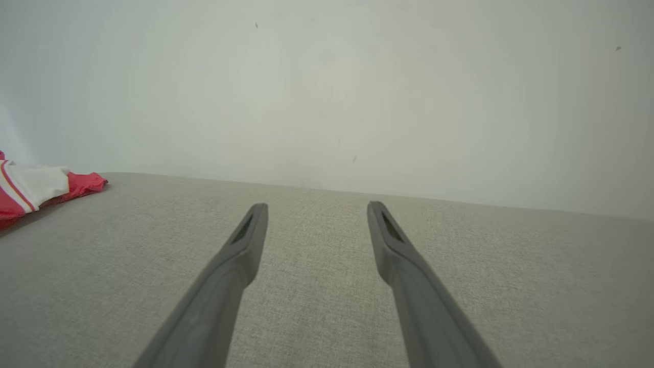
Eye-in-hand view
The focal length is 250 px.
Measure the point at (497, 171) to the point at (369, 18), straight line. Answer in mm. 344
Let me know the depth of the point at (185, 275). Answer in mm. 218
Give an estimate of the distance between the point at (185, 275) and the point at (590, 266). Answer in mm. 363
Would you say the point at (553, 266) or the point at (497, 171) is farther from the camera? point at (497, 171)
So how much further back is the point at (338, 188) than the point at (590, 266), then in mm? 328
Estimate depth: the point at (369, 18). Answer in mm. 397
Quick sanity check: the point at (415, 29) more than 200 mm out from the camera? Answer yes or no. yes
